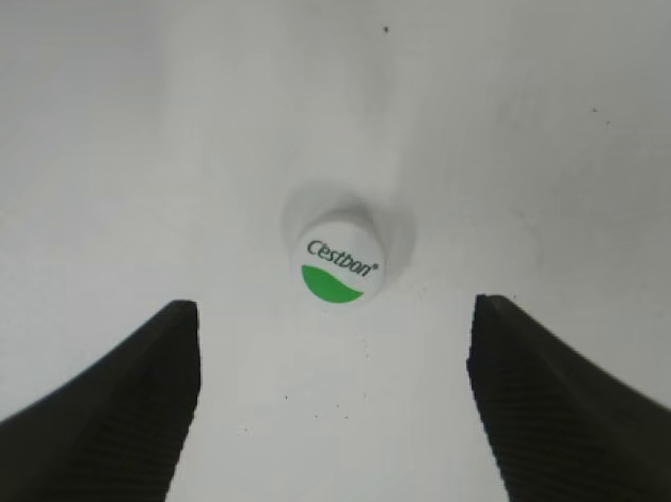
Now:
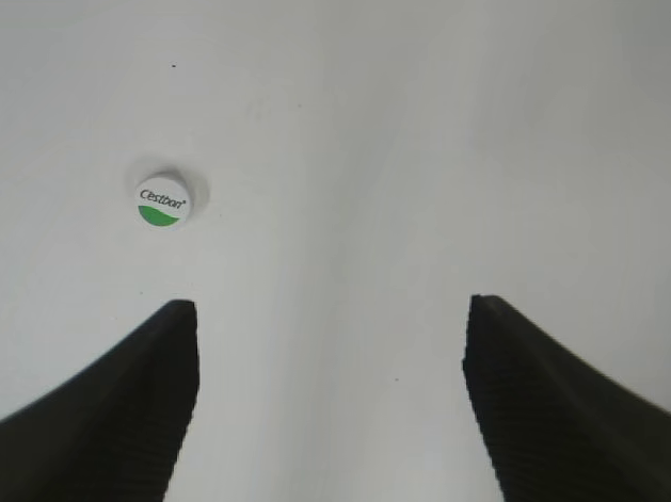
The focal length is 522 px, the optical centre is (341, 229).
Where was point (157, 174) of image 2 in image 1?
[335, 213]
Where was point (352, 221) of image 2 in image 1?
[658, 320]
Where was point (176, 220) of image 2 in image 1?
[359, 294]
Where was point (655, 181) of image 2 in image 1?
out of view
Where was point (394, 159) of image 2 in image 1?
out of view
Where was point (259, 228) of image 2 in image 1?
hidden
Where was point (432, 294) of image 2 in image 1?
out of view
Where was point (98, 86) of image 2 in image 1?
[259, 67]
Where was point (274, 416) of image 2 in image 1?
out of view
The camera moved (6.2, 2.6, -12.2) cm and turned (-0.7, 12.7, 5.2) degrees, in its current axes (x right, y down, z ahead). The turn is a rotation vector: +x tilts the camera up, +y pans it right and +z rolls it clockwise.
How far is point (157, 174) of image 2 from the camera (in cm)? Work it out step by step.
Same point in image 1: (335, 213)
Lens distortion: small
Corrected for the turn = (335, 213) rotated by (0.7, -12.7, -5.2) degrees = (215, 212)
Parallax in x = 215 - 157 = 58 px
Pixels from centre = 215 - 341 = -126 px
Depth = (focal length × move right - pixels from centre × move ahead) / parallax = (522 × 6.2 - (-126) × (-12.2)) / 58 = (3236.4 - 1537.2) / 58 = 1699.2 / 58 = 29.3 cm
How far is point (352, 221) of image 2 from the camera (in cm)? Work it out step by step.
Same point in image 1: (658, 320)
Lens distortion: small
Corrected for the turn = (658, 320) rotated by (0.7, -12.7, -5.2) degrees = (522, 283)
Parallax in x = 522 - 352 = 170 px
Pixels from centre = 522 - 341 = 181 px
Depth = (focal length × move right - pixels from centre × move ahead) / parallax = (522 × 6.2 - 181 × (-12.2)) / 170 = (3236.4 - (-2208.2)) / 170 = 5444.6 / 170 = 32.0 cm
